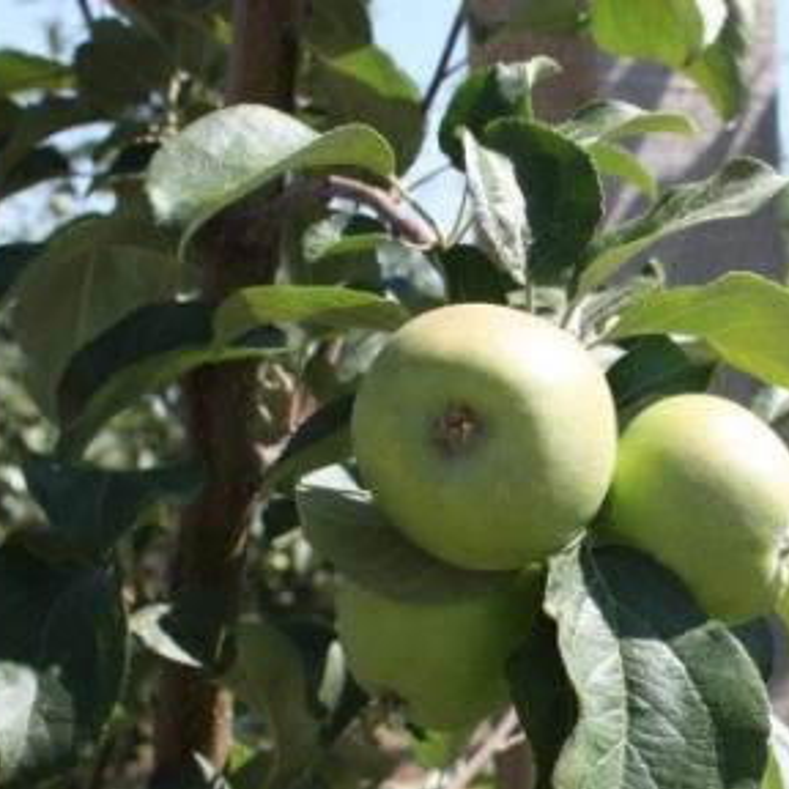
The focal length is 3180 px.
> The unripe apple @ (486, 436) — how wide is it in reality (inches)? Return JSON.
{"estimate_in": 2.4}
